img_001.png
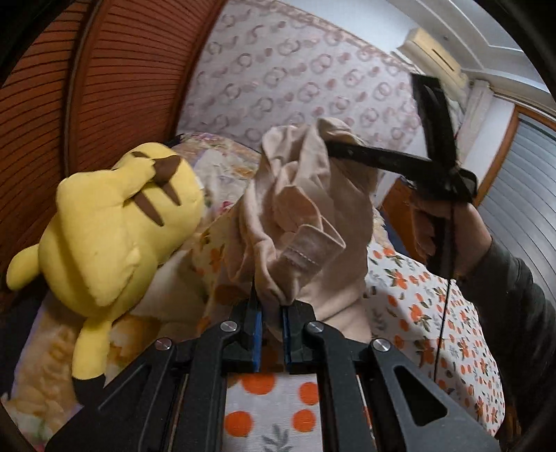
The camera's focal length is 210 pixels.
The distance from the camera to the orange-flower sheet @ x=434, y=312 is 10.3 inches.
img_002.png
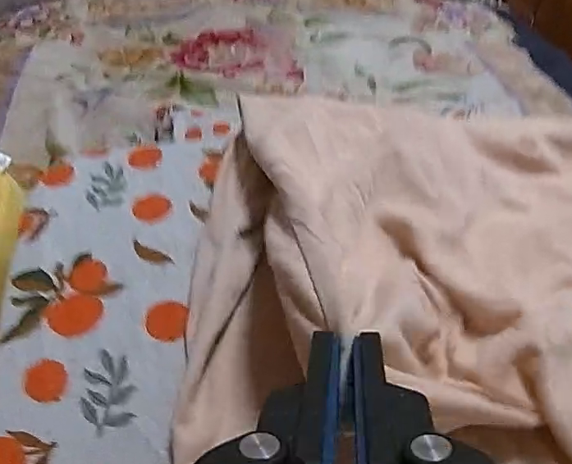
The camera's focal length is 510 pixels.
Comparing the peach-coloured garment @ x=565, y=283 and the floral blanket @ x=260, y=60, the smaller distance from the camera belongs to the peach-coloured garment.
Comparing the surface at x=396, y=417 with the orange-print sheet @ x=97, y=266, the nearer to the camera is the surface at x=396, y=417.
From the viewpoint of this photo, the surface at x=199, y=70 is 35.3 inches away.
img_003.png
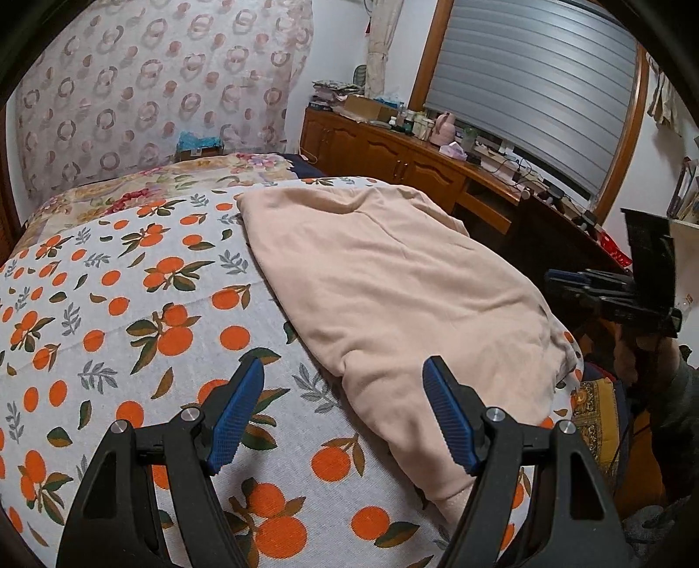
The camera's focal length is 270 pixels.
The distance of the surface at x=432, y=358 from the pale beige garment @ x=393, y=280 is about 5.0 inches.
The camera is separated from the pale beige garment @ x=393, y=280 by 9.0 inches.
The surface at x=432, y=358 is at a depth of 4.3 inches.
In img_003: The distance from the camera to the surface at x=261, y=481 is 4.3 inches.
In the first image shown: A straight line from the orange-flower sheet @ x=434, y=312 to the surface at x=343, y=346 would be 12.8 inches long.
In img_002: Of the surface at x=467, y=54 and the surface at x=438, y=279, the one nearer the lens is the surface at x=438, y=279.
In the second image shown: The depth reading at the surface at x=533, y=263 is 8.1 inches.
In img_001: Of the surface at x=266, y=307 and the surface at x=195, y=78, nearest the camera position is the surface at x=266, y=307.
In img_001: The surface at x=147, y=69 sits 18.4 inches from the camera.
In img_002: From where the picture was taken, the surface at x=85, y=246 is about 9.2 inches away.
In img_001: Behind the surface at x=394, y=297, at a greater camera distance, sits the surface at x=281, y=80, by 48.5 inches.
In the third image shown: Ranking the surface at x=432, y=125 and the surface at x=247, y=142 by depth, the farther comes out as the surface at x=247, y=142.
